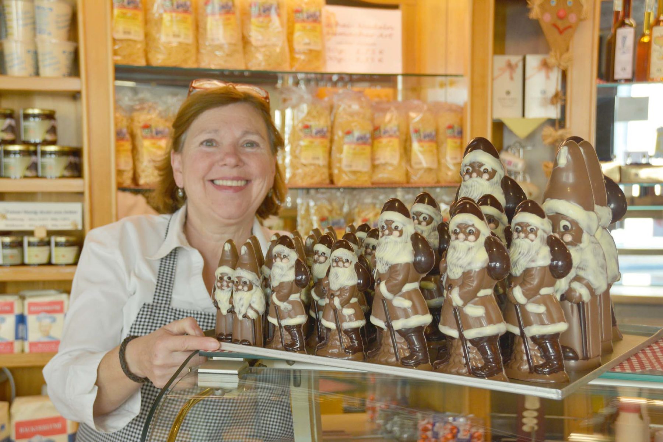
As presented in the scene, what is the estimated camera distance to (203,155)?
1.39 m

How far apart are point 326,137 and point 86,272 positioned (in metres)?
1.07

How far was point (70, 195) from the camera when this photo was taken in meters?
2.12

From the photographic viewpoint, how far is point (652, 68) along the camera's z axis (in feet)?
7.50

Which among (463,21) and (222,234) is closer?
(222,234)

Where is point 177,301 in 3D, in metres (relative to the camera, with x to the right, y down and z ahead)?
(-0.35, 0.18, 1.34)

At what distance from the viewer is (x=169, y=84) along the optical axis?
7.14ft

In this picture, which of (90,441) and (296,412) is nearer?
(296,412)

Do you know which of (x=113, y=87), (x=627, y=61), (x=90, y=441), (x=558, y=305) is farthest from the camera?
(x=627, y=61)

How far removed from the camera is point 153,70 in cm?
204

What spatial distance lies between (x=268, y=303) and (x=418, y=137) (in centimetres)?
152

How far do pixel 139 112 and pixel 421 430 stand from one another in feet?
5.59

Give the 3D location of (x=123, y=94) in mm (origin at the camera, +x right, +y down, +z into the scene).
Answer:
(-745, -454, 2109)

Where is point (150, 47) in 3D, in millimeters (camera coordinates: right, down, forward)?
(-623, -596, 2018)

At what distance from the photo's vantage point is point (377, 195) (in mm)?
2324

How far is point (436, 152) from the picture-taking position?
2.28m

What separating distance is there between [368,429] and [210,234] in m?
0.88

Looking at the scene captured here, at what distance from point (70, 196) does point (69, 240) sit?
23 cm

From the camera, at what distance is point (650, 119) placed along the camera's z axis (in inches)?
91.6

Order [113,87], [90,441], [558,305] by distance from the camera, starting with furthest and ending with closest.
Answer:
[113,87] > [90,441] > [558,305]

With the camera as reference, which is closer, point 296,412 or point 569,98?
point 296,412

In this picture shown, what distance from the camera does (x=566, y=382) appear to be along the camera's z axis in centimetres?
61

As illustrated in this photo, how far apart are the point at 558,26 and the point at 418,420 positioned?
190 cm
